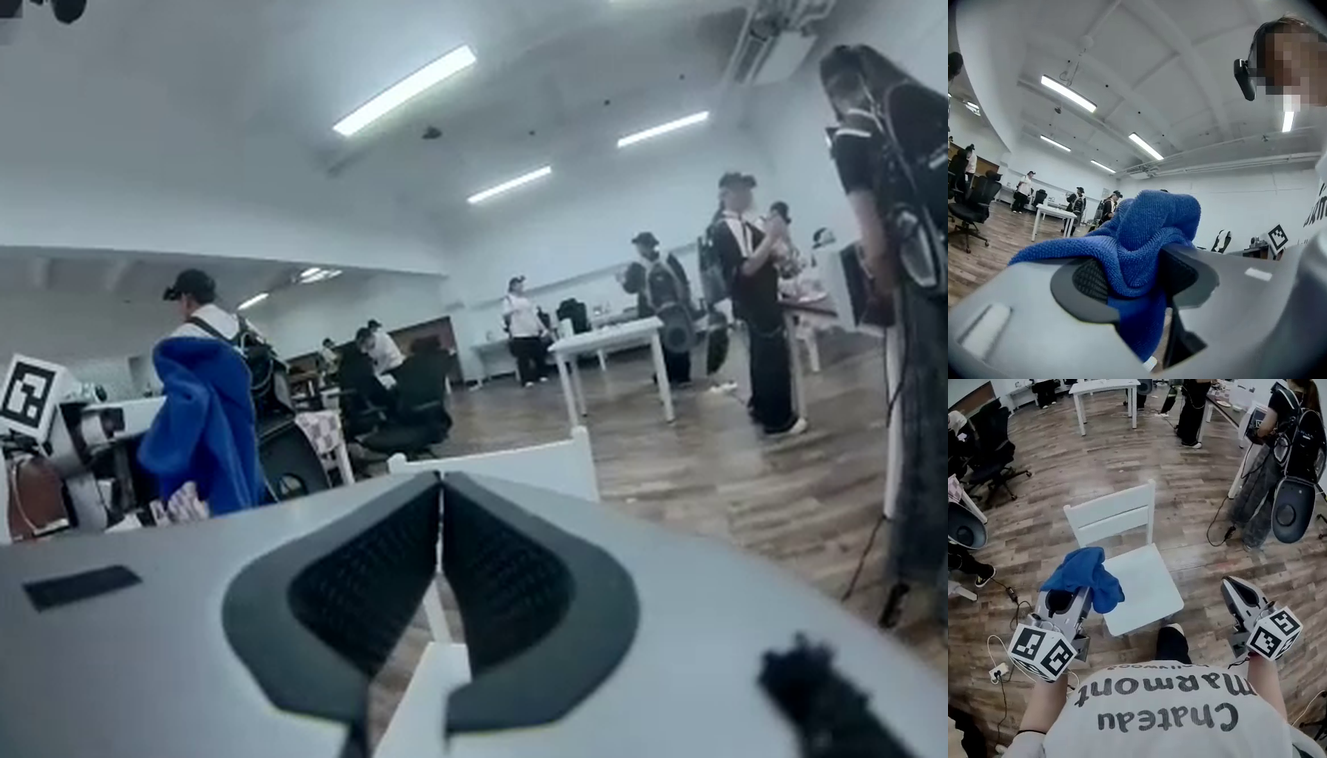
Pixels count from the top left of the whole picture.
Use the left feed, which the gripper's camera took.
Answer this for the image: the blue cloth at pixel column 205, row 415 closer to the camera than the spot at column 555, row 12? yes
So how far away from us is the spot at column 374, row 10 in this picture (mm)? approx. 1656 mm
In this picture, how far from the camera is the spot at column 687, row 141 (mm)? approx. 3986 mm
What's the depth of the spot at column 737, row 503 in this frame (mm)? approx. 1436 mm
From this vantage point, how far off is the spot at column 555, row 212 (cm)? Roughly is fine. approx. 492 cm
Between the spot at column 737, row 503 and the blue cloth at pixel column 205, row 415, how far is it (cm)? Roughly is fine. approx. 198 cm
